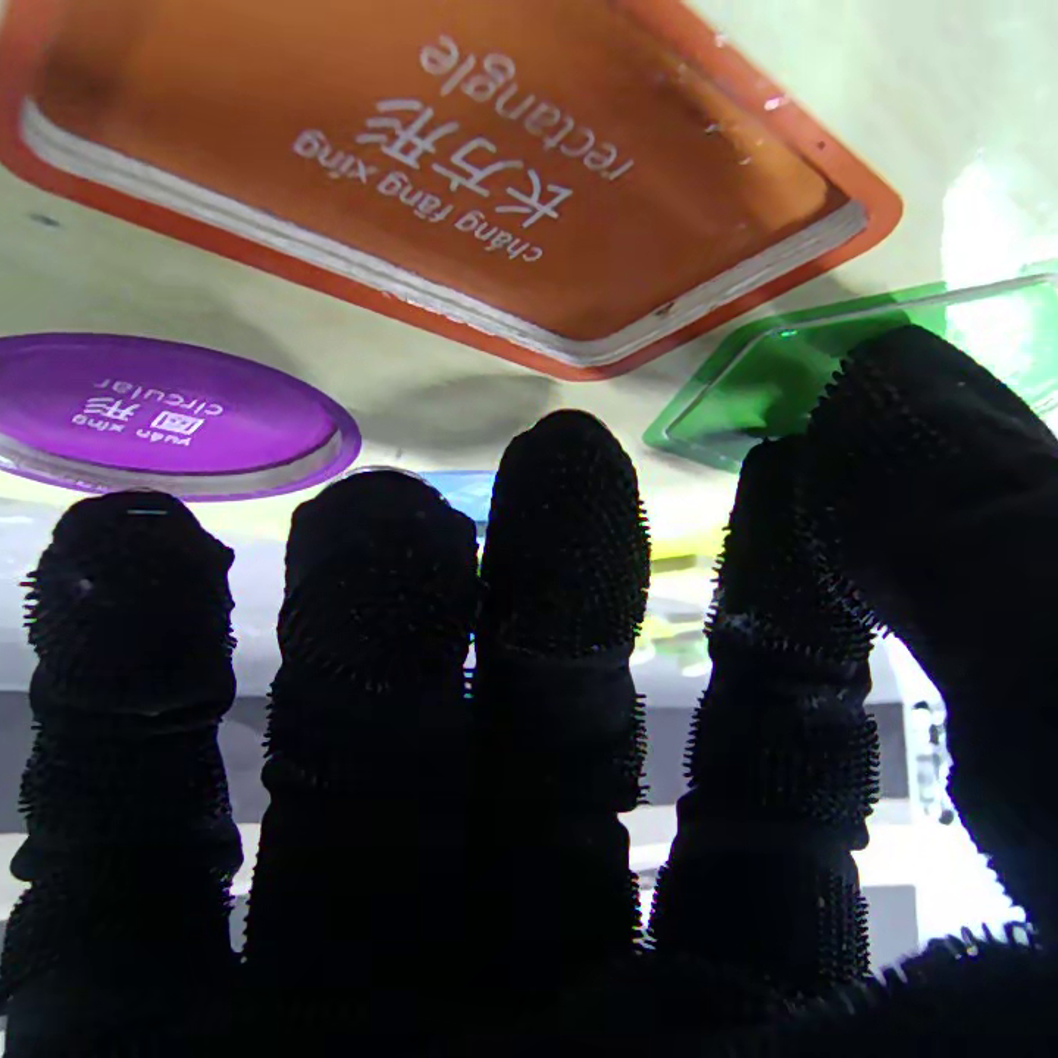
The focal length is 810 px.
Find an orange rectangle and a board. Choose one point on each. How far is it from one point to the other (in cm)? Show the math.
Orange rectangle: pixel (440, 190), depth ≈ 6.1 cm
Board: pixel (13, 250), depth ≈ 6.5 cm
Difference across the image ≈ 3.5 cm
Depth difference = 6.5 - 6.1 = 0.4 cm
Distance = sqrt(difference across the image^2 + depth difference^2) = sqrt(3.5^2 + 0.4^2) = 3.5 cm
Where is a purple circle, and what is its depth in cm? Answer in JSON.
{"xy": [137, 420], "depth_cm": 9.7}
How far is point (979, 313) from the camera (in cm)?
8.3
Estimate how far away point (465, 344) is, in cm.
8.4
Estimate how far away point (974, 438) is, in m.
0.067
